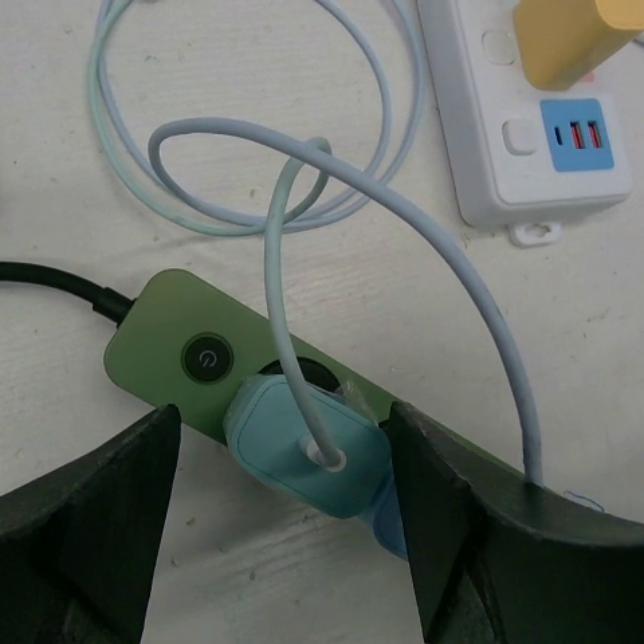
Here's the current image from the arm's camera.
(1) Is the gripper to the left of the white power strip in the image? Return a boolean.
Solution: true
(2) How far do the fingertips need to slide left or right to match up with the yellow plug in inches? Use signs: + is right.
Solution: 4.3
(3) Along the gripper's pointing direction, would the white power strip lie beyond a 2 inches advance? Return a boolean.
Solution: true
